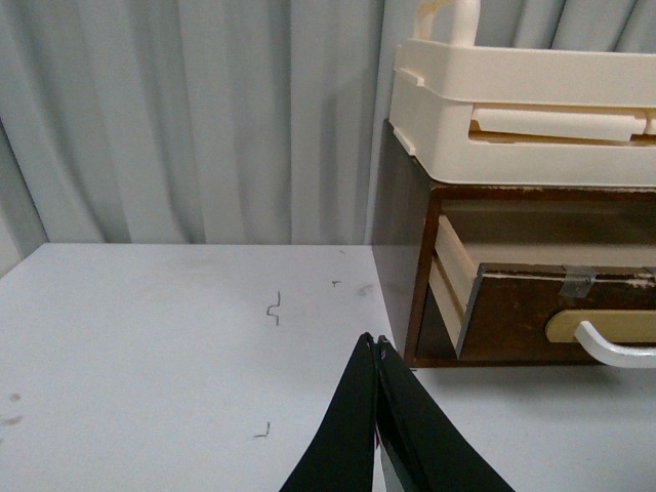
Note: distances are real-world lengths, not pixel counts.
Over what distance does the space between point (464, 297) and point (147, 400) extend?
0.323 m

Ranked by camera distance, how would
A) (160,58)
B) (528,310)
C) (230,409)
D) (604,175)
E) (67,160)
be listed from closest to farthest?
(528,310) → (604,175) → (230,409) → (160,58) → (67,160)

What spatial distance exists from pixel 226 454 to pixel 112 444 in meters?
0.104

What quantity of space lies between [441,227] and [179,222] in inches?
17.97

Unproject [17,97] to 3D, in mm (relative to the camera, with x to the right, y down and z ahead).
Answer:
(-408, -203, 534)

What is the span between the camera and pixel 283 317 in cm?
52.0

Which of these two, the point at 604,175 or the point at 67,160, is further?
the point at 67,160

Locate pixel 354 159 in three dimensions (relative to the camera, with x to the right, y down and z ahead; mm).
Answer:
(39, -136, 601)

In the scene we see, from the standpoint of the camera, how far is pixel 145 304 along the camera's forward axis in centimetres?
53.7

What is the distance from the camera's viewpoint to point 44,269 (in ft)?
1.976

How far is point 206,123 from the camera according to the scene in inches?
22.07

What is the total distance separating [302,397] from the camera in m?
0.410

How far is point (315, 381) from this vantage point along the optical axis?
1.400 feet

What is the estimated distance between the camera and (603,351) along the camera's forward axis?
0.247 m

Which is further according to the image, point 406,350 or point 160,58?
point 160,58

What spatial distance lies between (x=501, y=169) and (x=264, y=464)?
316mm

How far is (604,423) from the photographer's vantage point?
0.394 m
